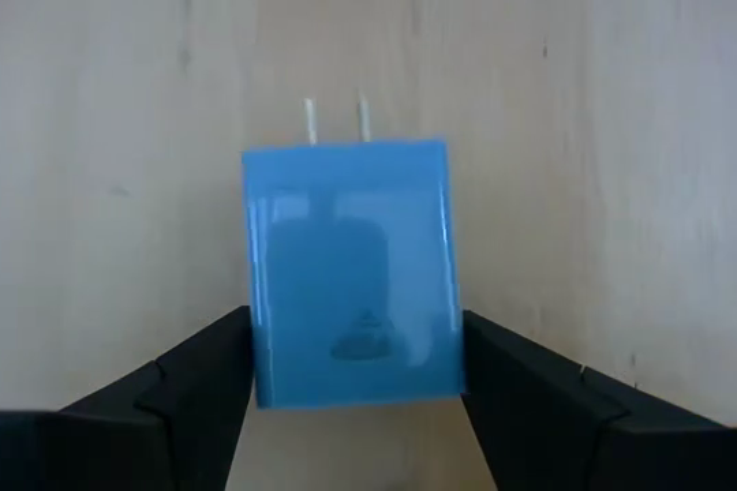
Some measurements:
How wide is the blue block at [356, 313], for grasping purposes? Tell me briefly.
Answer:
About 4.3 centimetres.
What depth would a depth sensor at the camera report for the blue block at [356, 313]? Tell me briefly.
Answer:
I'd estimate 9.2 centimetres.
